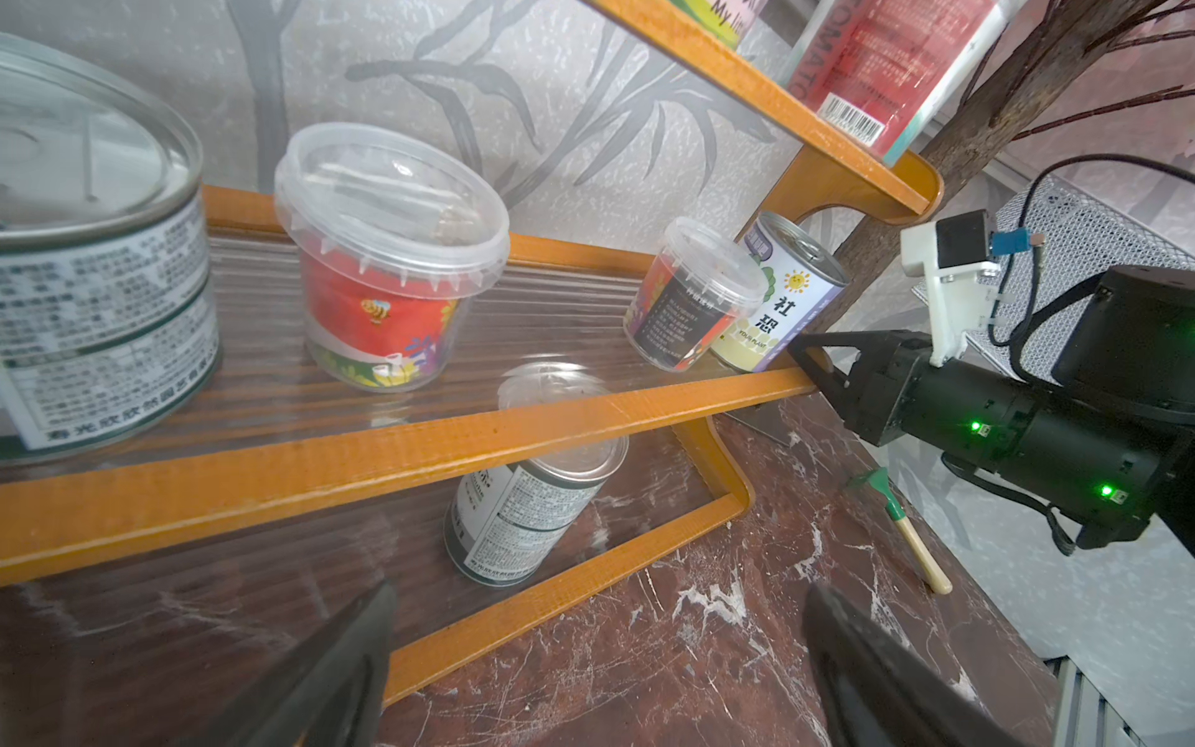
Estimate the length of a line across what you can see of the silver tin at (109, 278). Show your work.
Physical size: about 8.9 cm
Opposite edges: (109, 73), (109, 442)
Size in the image = 442 - 73 = 369 px
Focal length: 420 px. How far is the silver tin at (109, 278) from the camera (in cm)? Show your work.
Depth = focal length * physical size / size in the image = 420 * 8.9 / 369 = 10.1 cm
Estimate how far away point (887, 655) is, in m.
0.070
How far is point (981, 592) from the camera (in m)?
0.576
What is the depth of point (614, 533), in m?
0.355
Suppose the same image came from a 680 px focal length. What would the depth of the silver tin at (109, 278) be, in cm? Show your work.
Depth = focal length * physical size / size in the image = 680 * 8.9 / 369 = 16.4 cm
